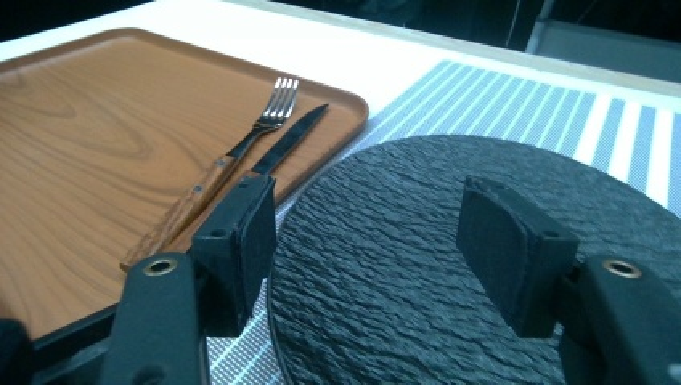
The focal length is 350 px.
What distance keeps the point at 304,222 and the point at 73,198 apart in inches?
6.42

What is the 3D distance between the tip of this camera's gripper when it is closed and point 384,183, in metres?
0.104

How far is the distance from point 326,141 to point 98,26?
0.452 meters

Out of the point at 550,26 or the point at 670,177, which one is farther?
the point at 550,26

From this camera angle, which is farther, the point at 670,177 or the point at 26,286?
the point at 670,177

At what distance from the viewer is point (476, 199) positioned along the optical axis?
0.096 metres

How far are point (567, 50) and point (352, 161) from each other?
151.6cm

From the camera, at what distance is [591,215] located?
191mm

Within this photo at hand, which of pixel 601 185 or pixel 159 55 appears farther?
pixel 159 55

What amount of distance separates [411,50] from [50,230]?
0.375 m

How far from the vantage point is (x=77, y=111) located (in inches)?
12.18

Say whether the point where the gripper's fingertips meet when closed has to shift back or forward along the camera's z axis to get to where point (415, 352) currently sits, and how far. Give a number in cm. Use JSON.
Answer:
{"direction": "forward", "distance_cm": 3.1}

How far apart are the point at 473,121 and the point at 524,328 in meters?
0.243

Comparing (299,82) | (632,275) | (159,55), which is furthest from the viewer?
(159,55)

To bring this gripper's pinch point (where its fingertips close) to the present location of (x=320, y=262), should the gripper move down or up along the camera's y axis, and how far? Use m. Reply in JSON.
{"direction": "down", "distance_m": 0.028}

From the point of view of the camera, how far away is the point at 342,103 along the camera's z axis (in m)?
0.304

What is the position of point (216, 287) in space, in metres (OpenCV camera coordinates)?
(-0.026, 0.020, 0.073)

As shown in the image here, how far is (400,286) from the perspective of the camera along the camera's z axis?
168 mm

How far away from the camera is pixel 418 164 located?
0.737 feet

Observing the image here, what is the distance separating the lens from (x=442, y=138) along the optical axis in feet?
0.770

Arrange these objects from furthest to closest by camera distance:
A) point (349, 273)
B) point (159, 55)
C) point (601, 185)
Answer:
1. point (159, 55)
2. point (601, 185)
3. point (349, 273)

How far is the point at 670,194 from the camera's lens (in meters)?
0.223

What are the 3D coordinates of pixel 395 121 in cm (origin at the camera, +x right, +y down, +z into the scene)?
(4.7, -6.0, 29.4)

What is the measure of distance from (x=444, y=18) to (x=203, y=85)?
1175mm

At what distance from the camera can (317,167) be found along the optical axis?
0.242 meters

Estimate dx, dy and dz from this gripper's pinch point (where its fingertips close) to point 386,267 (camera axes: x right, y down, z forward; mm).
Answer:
(14, 31, 62)

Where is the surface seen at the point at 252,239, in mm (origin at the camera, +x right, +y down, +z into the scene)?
(-20, 11, 81)
